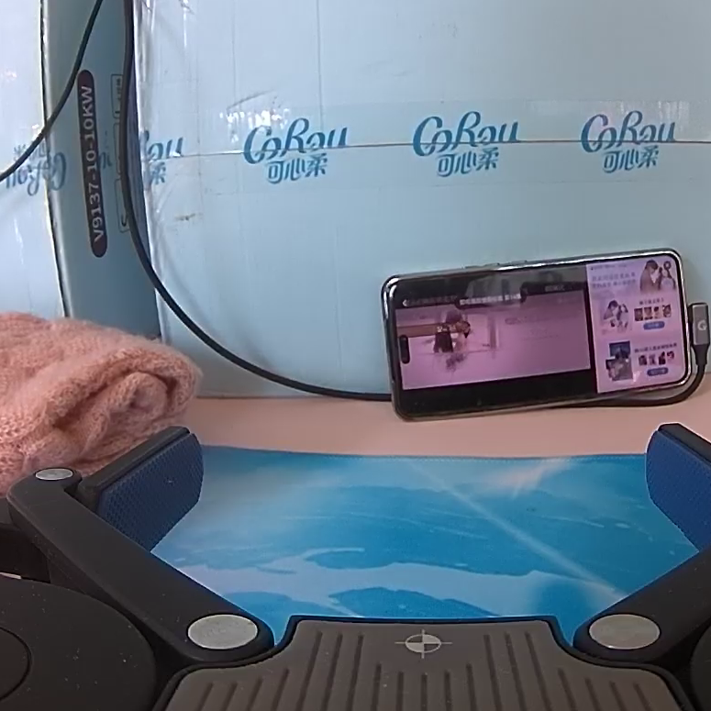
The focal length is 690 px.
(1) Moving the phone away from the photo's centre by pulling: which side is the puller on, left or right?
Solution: Right
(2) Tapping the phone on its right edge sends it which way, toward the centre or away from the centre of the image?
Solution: Toward the centre
